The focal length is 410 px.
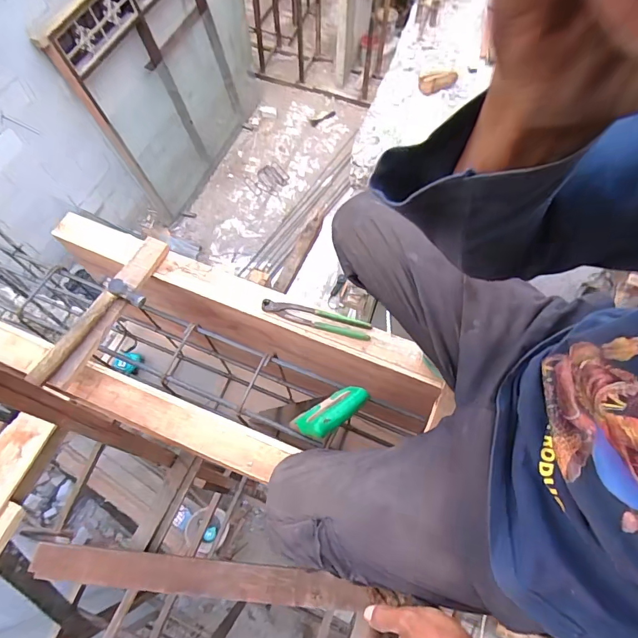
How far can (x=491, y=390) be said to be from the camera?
476 millimetres

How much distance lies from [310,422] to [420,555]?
293mm

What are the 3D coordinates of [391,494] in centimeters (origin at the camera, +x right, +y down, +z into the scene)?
(8.8, 21.2, 49.3)

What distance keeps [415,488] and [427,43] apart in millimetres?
2034

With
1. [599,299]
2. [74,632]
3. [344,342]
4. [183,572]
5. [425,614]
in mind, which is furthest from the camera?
[74,632]

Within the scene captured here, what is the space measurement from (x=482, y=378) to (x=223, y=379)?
818mm

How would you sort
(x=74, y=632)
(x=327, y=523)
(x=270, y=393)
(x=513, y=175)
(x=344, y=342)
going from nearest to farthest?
(x=513, y=175) < (x=327, y=523) < (x=344, y=342) < (x=270, y=393) < (x=74, y=632)

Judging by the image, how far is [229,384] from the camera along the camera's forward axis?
114.9cm

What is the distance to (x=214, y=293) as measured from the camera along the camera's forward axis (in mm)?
842

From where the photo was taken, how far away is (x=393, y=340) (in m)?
0.80

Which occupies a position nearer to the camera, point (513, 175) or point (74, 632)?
point (513, 175)

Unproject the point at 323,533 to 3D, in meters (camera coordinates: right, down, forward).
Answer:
(0.005, 0.270, 0.512)

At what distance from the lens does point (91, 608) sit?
2.11m

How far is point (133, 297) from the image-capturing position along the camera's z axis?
2.608ft

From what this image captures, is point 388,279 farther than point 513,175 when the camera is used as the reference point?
Yes

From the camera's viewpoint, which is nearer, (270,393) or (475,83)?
(270,393)

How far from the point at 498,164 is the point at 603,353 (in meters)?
0.21

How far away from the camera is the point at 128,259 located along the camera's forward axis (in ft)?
2.96

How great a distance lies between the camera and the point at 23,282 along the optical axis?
1.12 m

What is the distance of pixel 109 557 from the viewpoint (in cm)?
96.0

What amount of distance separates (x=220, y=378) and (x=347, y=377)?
425 mm

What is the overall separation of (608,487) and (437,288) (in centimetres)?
27.4

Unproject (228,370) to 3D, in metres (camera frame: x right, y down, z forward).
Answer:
(-0.258, 0.146, 1.157)
